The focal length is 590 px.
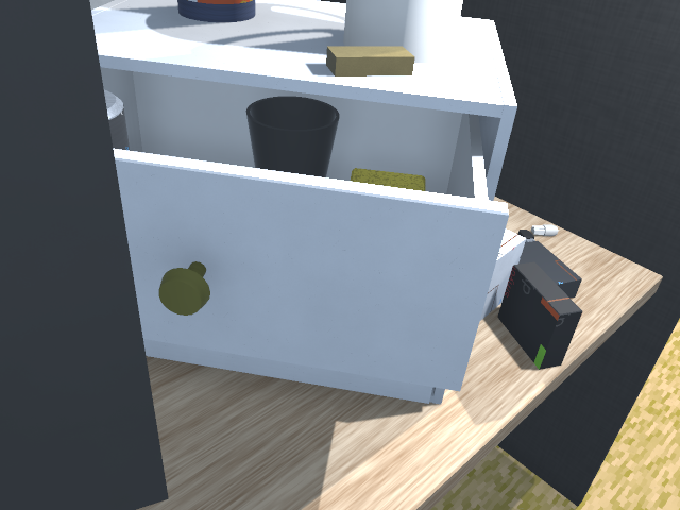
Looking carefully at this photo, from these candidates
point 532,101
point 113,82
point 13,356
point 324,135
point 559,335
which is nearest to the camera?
point 13,356

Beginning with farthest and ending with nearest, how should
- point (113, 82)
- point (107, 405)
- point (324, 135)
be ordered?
point (113, 82)
point (324, 135)
point (107, 405)

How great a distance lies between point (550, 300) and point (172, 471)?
37.8 centimetres

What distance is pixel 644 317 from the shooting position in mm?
1025

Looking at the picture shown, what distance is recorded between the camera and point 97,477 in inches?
13.20

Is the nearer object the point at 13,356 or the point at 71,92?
the point at 71,92

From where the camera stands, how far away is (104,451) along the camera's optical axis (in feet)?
1.070

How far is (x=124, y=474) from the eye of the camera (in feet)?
1.126

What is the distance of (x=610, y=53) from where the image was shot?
913 millimetres

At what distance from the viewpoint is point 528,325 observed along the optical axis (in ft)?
1.983

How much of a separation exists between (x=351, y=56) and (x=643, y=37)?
26.40 inches

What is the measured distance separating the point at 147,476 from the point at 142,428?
0.043 meters

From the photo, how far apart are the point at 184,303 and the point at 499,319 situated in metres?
0.431

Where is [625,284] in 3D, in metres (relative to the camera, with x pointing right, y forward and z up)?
(0.357, 0.733, -0.037)

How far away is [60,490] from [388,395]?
290 mm

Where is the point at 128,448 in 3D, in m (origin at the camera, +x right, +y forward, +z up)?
(-0.120, 0.333, -0.110)

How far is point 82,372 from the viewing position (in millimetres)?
290

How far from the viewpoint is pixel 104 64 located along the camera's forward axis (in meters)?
0.413

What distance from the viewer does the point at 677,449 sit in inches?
56.87

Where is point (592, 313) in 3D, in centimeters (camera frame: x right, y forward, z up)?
(29.2, 67.9, -6.8)

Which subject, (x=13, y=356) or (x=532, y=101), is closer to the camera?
(x=13, y=356)

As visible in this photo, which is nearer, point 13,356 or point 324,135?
point 13,356

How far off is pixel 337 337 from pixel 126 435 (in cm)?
13.0
